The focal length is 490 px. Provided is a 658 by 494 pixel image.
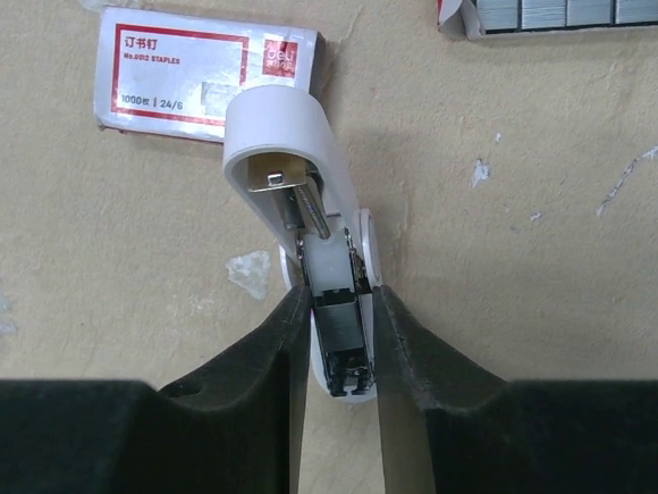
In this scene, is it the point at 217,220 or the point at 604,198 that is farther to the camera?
the point at 217,220

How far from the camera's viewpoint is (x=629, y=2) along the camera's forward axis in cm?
13.6

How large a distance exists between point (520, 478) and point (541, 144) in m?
0.138

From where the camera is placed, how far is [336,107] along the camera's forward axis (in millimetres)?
161

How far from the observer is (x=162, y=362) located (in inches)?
7.38

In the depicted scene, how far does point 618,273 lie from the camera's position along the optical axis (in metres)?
0.155

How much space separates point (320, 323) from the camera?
0.146 m

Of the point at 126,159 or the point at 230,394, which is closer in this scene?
the point at 230,394

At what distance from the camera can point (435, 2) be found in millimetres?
151

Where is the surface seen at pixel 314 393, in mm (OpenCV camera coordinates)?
(-5, 53, 179)

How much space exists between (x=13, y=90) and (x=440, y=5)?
151 mm

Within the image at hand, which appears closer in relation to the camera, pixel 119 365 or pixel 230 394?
pixel 230 394

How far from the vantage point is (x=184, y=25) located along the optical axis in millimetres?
149

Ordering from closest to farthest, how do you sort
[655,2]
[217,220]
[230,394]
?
[230,394]
[655,2]
[217,220]

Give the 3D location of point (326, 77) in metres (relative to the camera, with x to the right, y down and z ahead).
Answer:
(-0.001, -0.055, 0.160)

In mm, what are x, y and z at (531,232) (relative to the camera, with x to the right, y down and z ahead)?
(66, -5, 158)

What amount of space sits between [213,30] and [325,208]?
6.6 centimetres

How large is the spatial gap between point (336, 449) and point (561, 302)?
0.313 ft

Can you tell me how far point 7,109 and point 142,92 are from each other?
6.3 cm

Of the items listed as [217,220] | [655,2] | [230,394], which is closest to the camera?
[230,394]

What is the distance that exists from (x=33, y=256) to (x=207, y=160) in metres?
0.079

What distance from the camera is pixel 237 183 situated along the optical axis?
10.7 cm

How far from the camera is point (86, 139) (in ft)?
0.582
